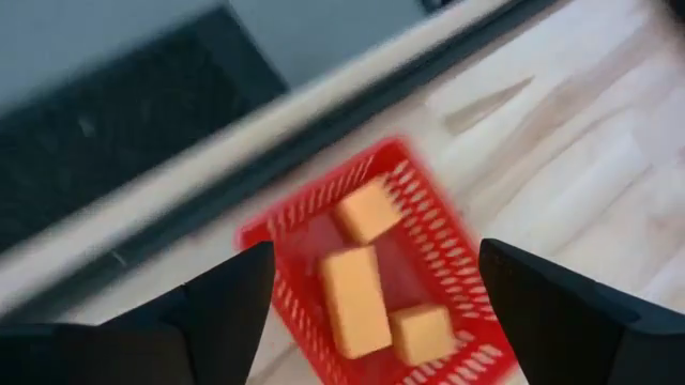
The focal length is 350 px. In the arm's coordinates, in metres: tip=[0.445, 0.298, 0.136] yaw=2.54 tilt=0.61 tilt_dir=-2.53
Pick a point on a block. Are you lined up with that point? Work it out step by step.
Block: at (358, 314)
Spot straight below the gripper: (322, 265)
Gap right in the image ≈ 0.022 m
Gap up in the image ≈ -0.029 m
Image right, in the arm's axes = (cos(yaw), sin(yaw)) = (cos(2.54), sin(2.54)) = (-0.824, 0.566)
Image up, in the arm's axes = (-sin(yaw), cos(yaw)) = (-0.566, -0.824)
Move = gap right · image right + gap up · image up = 0.022 · (-0.824, 0.566) + (-0.029) · (-0.566, -0.824) = (-0.002, 0.036) m
New position = tip + move = (0.445, 0.298) + (-0.002, 0.036) = (0.443, 0.334) m
Length of the move = √((-0.002)² + 0.036²) = 0.036 m
Lined up (within 0.02 m)? 0.036 ≥ 0.02, so no
